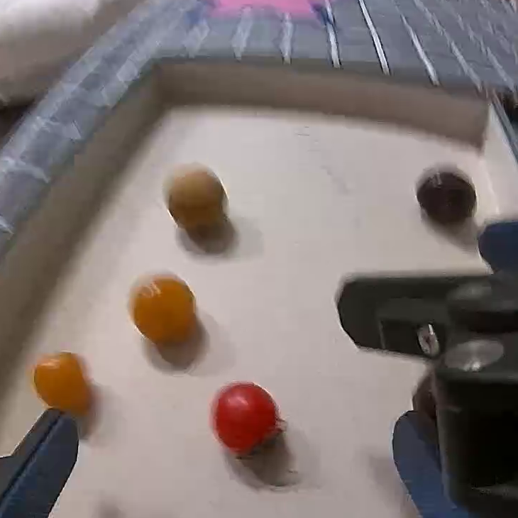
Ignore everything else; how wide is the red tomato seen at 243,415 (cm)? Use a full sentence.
A grasp on the red tomato seen at 243,415 requires a jaw opening of about 1.9 cm.
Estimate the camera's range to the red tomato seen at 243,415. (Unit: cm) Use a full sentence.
The distance between the lens and the red tomato seen at 243,415 is 12.0 cm.
